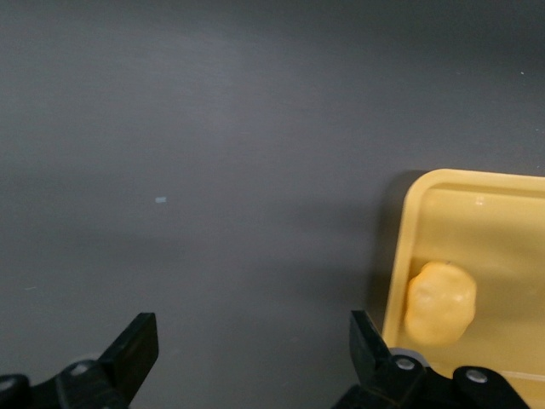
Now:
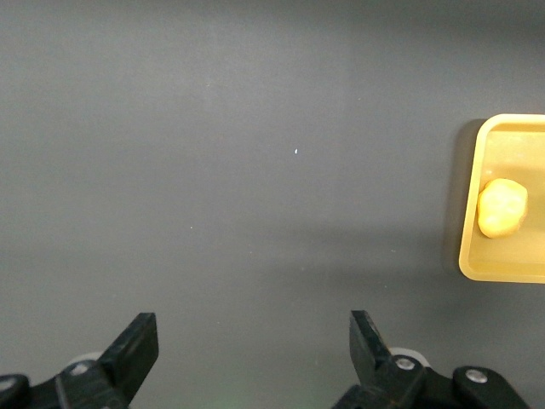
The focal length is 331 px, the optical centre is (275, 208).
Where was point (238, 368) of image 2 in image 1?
out of view
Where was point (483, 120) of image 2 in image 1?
[420, 173]
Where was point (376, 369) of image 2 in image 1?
on the gripper
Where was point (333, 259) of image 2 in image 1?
[214, 346]
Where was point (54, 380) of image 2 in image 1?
on the gripper
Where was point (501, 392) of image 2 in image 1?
on the gripper
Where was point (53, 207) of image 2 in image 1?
out of view
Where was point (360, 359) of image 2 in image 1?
on the gripper
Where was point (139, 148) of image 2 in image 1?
out of view
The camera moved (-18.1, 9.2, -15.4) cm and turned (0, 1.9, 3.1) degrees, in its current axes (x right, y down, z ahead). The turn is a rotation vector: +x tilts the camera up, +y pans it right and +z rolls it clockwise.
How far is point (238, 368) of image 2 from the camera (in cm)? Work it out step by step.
Match in image 1: out of view, so can't triangulate
Depth ~ 61.8 cm
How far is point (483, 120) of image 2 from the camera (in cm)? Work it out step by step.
Match in image 1: (420, 173)
Lens distortion: small
Corrected for the turn = (420, 173) rotated by (0, -1.9, -3.1) degrees = (405, 166)
Parallax in x = 405 - 483 = -78 px
Pixels from centre = 405 - 275 = 130 px
Depth = (focal length * move right - pixels from centre * move ahead) / parallax = (331 * (-18.1) - 130 * (-15.4)) / (-78) = (-5991.1 - (-2002)) / (-78) = -3989.1 / (-78) = 51.1 cm
